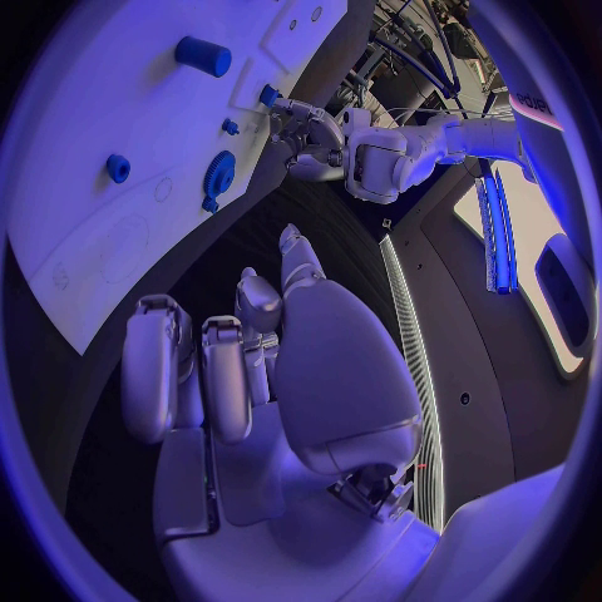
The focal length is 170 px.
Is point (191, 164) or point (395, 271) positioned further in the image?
point (395, 271)

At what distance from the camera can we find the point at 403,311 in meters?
2.060

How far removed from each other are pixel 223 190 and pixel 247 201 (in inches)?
10.60

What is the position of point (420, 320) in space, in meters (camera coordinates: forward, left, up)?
(1.842, -1.621, -0.212)

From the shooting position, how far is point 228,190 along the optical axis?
0.283 meters

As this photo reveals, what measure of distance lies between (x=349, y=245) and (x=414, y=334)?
123.5 centimetres

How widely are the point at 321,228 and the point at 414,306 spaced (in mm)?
1617

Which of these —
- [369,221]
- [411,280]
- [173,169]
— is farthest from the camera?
[369,221]

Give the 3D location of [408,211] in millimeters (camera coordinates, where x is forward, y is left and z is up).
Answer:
(2660, -2157, 1369)

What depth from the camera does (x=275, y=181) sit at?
650 mm

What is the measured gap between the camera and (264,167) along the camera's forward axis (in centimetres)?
40.3

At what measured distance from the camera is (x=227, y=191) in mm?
282

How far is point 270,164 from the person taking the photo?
438mm

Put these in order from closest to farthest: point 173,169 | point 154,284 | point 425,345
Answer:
point 173,169, point 154,284, point 425,345

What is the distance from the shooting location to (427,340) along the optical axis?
1.677 m

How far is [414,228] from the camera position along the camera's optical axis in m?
2.422

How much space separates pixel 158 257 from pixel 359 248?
206.0 centimetres

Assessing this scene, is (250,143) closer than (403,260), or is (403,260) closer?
(250,143)

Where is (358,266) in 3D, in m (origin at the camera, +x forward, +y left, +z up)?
(1.668, -0.641, 0.279)

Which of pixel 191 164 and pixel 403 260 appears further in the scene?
pixel 403 260

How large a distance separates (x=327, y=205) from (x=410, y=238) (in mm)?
1712

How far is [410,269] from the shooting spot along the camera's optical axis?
7.399 feet

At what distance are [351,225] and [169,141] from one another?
2361 mm
